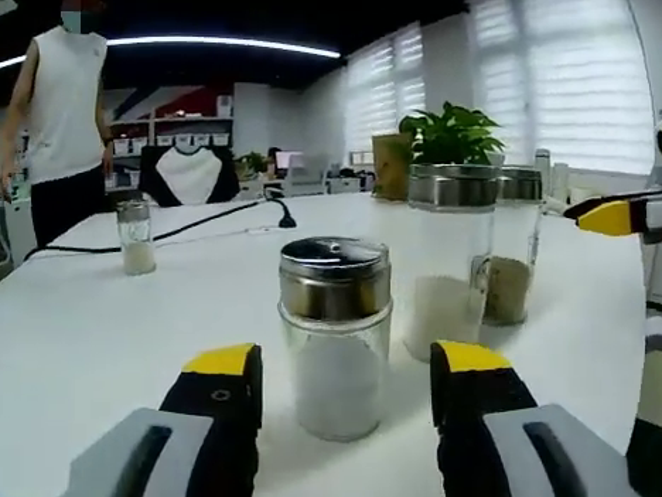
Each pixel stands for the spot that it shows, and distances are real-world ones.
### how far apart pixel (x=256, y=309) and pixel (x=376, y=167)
about 96.0 centimetres

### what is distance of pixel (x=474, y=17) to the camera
about 198.5 centimetres

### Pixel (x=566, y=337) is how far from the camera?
about 16.7 centimetres

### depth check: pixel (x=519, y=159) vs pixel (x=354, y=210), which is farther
pixel (x=519, y=159)

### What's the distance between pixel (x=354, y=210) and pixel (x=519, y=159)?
about 206.8 centimetres

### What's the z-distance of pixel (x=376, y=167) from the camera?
about 111.0 centimetres

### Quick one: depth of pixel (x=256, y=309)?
about 25.5 centimetres

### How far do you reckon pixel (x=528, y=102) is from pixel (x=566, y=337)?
about 256.3 centimetres

